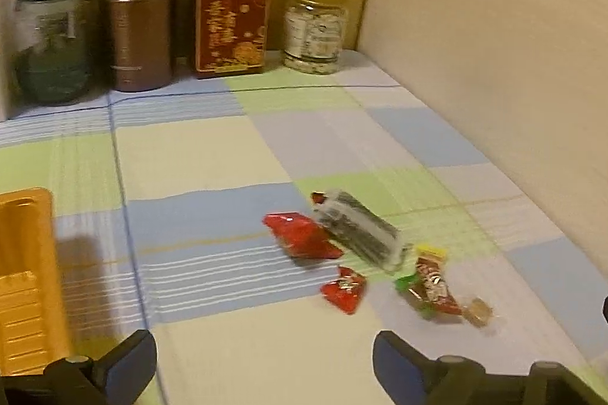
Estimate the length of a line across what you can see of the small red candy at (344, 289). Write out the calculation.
Real size ≈ 3.2 cm
Endpoints: (334, 304), (356, 272)
Apparent size = √((356 − 334)² + (304 − 272)²) = 39 px
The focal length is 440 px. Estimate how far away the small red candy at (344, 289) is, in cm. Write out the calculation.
Depth = focal length × real size / apparent size = 440 × 3.2 / 39 = 36.1 cm
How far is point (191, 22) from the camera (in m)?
0.566
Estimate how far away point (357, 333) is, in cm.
32.2
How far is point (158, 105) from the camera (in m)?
0.554
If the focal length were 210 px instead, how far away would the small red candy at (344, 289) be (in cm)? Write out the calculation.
Depth = focal length × real size / apparent size = 210 × 3.2 / 39 = 17.2 cm
